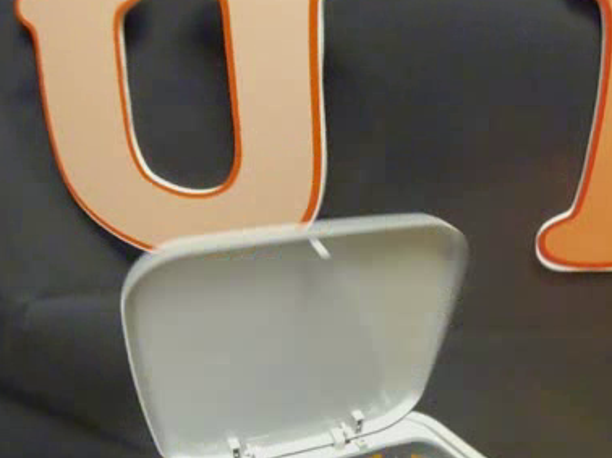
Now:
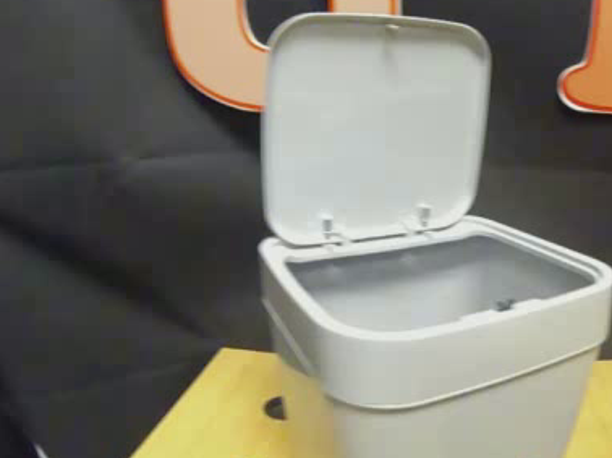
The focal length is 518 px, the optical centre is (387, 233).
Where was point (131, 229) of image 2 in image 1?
[43, 365]
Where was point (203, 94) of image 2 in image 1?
[98, 225]
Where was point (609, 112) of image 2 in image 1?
[596, 269]
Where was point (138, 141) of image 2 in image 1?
[34, 277]
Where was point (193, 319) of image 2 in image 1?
[123, 437]
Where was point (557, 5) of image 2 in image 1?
[543, 126]
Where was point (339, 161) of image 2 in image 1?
[241, 382]
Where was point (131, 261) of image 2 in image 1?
[49, 394]
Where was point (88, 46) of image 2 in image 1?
out of view
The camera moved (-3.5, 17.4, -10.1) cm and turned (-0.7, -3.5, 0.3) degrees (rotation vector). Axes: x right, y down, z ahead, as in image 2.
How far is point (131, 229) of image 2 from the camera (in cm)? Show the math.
Same point in image 1: (43, 365)
Lens distortion: too large to triangulate
Depth by eye: about 60.9 cm
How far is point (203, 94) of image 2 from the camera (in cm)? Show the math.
Same point in image 1: (98, 225)
Lens distortion: too large to triangulate
Depth by eye: about 56.9 cm
